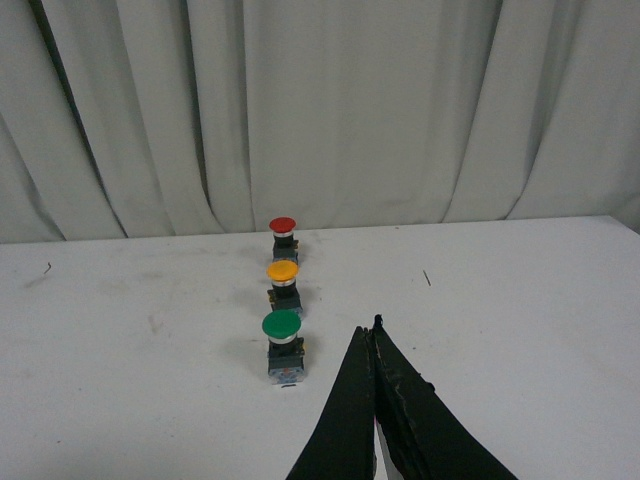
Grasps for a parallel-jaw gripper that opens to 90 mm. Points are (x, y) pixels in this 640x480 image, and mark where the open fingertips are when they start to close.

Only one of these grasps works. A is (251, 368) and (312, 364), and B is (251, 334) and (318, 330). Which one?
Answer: B

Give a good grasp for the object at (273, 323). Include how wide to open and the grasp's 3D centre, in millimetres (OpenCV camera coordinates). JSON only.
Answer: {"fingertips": [[255, 344], [312, 342]], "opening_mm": 59, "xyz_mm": [-38, 101, 410]}

